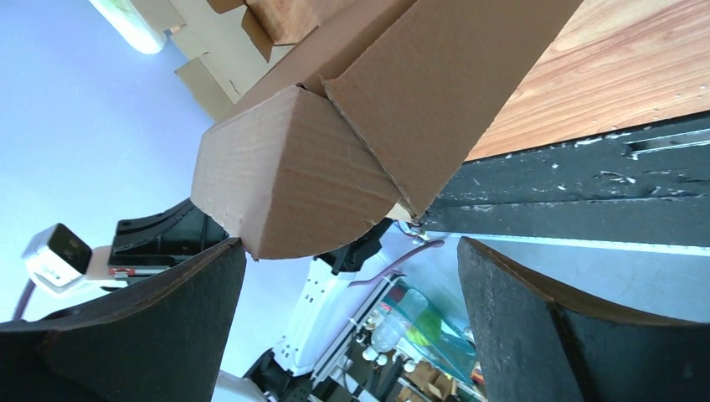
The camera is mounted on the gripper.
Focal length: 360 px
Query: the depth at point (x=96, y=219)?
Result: ~28.7 in
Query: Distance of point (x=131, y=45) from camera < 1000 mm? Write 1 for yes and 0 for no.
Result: 1
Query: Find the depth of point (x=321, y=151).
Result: ~4.5 in
